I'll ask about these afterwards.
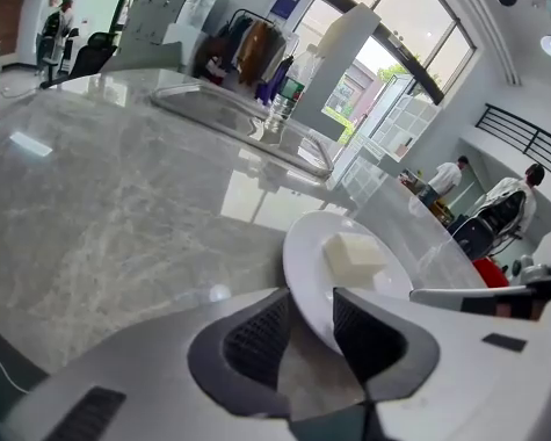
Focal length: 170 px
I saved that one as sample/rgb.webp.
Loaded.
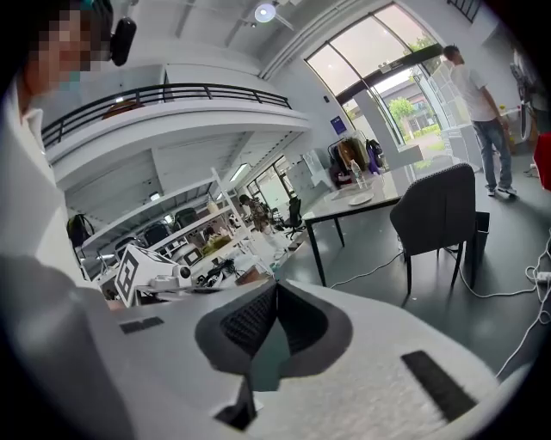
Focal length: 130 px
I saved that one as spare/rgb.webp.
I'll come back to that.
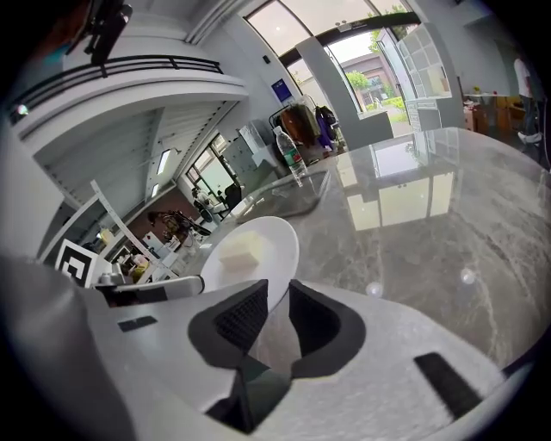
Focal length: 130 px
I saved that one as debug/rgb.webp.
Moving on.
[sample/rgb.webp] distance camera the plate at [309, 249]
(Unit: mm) 130
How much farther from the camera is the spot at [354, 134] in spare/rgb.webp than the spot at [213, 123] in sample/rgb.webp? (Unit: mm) 2396
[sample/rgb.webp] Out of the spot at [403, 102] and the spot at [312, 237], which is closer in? spot at [312, 237]
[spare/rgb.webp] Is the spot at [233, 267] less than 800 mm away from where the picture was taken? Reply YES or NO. NO
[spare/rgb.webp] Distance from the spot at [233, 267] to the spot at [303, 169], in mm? 3404
